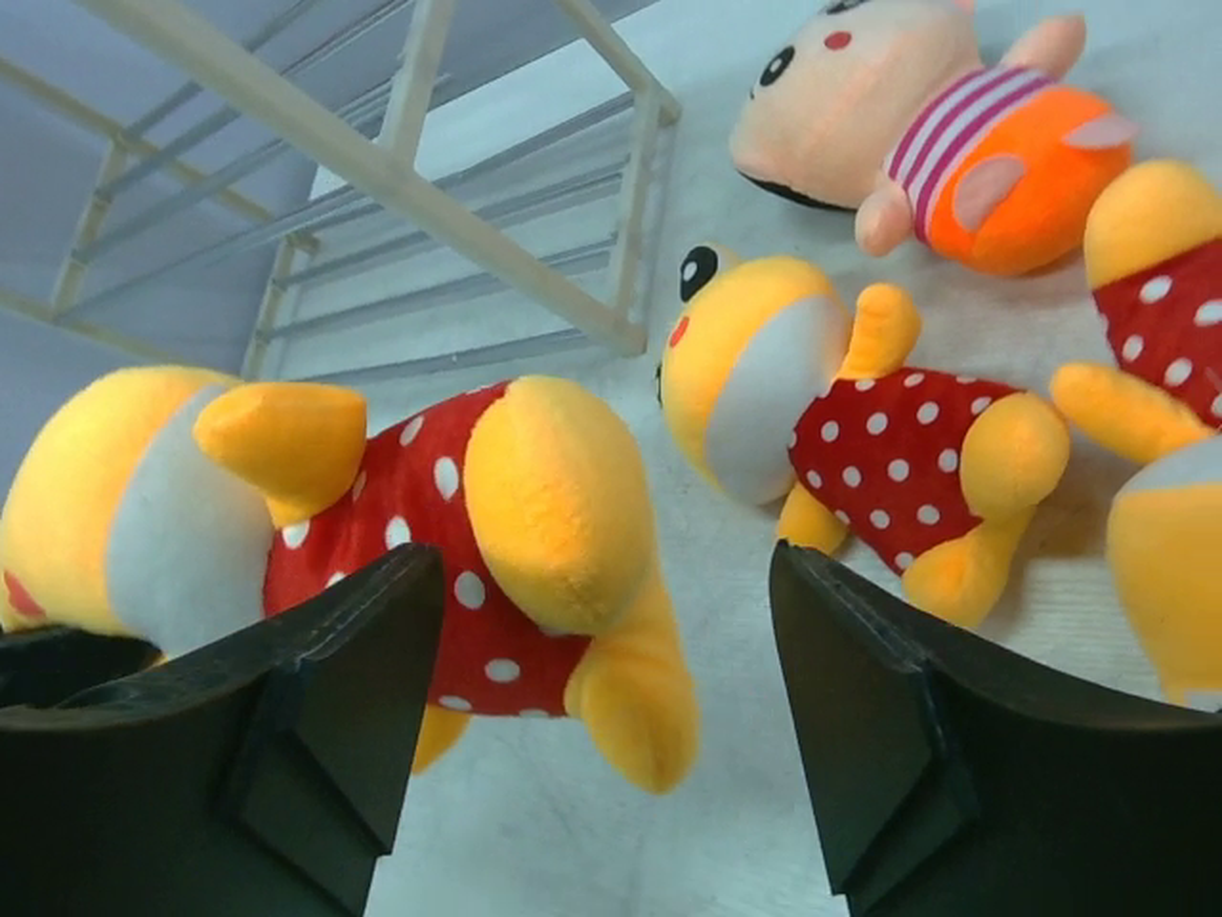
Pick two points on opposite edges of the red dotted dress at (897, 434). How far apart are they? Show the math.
True size ≈ 7.3 cm
Endpoints: (866, 543), (917, 369)
Size in pixels = √((917 - 866)² + (543 - 369)²) = 181 px
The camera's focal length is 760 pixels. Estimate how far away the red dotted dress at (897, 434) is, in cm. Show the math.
Depth = focal length · true size / size in pixels = 760 · 7.3 / 181 = 30.7 cm
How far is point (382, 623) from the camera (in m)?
0.12
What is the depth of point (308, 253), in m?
0.77
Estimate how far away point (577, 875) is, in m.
0.38
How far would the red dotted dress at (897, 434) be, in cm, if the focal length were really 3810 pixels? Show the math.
Depth = focal length · true size / size in pixels = 3810 · 7.3 / 181 = 153.7 cm
